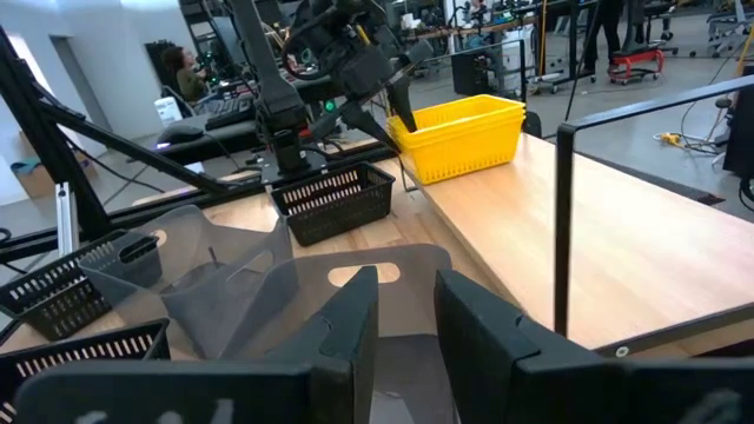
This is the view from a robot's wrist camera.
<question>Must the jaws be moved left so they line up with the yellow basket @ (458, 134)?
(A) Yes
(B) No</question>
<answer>(B)</answer>
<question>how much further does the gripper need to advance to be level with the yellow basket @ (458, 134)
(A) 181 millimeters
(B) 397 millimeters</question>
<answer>(B)</answer>
